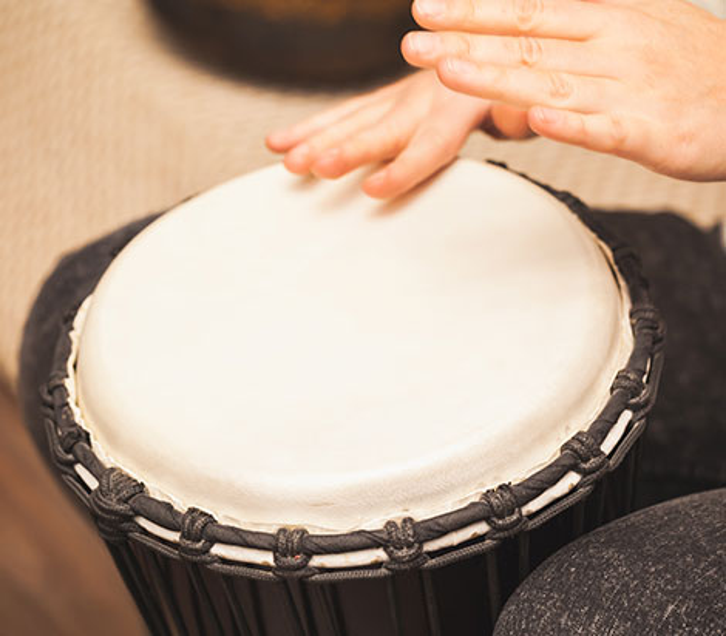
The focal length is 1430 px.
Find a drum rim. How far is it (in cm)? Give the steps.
Location: (394, 536)
Edge pixels: (98, 522), (644, 420)
Size in pixels = sqrt((644 - 98)**2 + (522 - 420)**2) = 555 px
Actual size ~ 25.2 cm
Distance = focal length * actual size / size in pixels = 1430 * 25.2 / 555 = 64.9 cm
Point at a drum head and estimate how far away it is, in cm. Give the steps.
Location: (349, 346)
Edge pixels: (76, 378), (627, 309)
Size in pixels = sqrt((627 - 76)**2 + (378 - 309)**2) = 555 px
Actual size ~ 26.3 cm
Distance = focal length * actual size / size in pixels = 1430 * 26.3 / 555 = 67.8 cm
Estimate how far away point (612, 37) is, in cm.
68.2
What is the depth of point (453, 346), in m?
0.668
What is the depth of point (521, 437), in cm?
63.8
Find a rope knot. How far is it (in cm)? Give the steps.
Location: (115, 504)
Edge pixels: (111, 542), (118, 468)
Size in pixels = sqrt((118 - 111)**2 + (542 - 468)**2) = 74 px
Actual size ~ 3.4 cm
Distance = focal length * actual size / size in pixels = 1430 * 3.4 / 74 = 65.7 cm
